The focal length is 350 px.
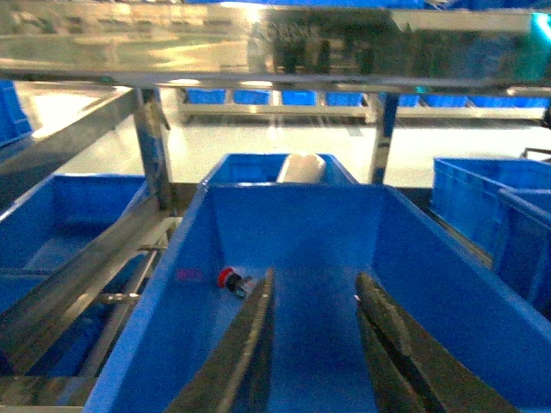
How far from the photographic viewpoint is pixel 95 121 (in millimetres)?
713

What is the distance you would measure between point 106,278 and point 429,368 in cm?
75.2

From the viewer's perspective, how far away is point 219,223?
0.66 metres

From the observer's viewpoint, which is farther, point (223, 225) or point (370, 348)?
point (223, 225)

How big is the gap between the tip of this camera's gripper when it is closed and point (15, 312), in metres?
0.55

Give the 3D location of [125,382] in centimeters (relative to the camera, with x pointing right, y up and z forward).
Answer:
(-10.7, -11.4, 23.2)

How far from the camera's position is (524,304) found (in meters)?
0.32

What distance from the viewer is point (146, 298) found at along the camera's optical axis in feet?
1.01

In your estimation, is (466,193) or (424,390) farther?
(466,193)

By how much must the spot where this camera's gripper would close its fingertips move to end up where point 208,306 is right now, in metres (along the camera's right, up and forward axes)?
(-0.126, -0.123, 0.443)

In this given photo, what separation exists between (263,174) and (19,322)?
0.72 meters

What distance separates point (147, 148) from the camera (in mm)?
1007

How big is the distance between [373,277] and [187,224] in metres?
0.37

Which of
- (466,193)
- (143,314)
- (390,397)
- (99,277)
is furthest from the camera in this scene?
(466,193)

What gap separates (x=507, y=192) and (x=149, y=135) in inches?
34.97

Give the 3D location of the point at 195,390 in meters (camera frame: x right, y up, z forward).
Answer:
(-0.016, -0.032, 0.062)

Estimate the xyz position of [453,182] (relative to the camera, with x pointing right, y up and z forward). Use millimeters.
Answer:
(460, 85, 938)

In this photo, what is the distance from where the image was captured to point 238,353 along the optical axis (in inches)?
2.71

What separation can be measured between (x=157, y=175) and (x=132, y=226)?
0.23 metres

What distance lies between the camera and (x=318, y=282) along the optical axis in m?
0.65

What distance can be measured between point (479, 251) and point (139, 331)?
783 millimetres

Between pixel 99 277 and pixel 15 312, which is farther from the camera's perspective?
pixel 99 277

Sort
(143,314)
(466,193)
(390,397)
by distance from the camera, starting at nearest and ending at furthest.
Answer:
1. (390,397)
2. (143,314)
3. (466,193)

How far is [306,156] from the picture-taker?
1.01 meters

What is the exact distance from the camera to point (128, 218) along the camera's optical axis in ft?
2.79

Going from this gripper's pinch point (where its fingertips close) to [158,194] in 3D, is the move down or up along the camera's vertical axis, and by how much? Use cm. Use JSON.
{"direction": "up", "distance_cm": 8.1}

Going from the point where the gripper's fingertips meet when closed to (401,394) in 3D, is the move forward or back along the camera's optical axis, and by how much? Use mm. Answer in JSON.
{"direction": "back", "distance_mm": 25}
